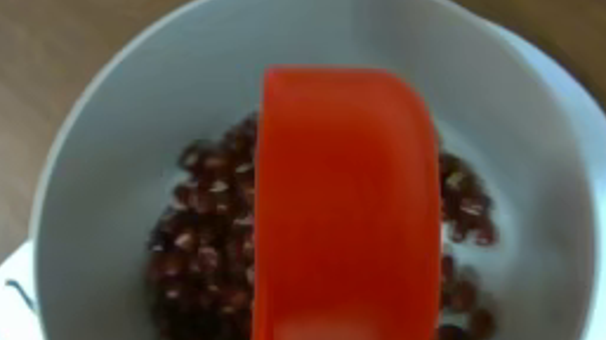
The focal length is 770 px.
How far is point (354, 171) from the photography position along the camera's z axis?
109mm

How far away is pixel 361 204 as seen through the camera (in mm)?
108

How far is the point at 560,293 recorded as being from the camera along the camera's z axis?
0.160 m

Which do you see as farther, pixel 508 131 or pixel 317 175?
pixel 508 131

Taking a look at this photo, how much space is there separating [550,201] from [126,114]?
0.329 feet

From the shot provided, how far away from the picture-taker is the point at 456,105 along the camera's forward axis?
0.191m

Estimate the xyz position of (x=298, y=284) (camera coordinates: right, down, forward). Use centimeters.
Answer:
(-0.1, 1.6, 10.6)

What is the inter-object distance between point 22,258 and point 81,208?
0.072 meters

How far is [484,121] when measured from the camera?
18.6 centimetres

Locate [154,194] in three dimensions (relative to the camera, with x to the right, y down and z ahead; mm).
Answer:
(-40, 7, 202)

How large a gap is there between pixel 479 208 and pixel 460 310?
0.026m

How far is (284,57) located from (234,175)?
1.33 inches

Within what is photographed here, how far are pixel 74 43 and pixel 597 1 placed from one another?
0.184 metres

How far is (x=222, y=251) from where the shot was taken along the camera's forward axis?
0.197 m

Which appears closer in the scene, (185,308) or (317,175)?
(317,175)

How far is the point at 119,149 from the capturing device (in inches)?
7.42

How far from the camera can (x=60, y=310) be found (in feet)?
0.558

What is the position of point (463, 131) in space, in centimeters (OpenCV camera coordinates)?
(4.0, -1.0, 19.7)

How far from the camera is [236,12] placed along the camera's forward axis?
181mm

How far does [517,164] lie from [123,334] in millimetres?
103
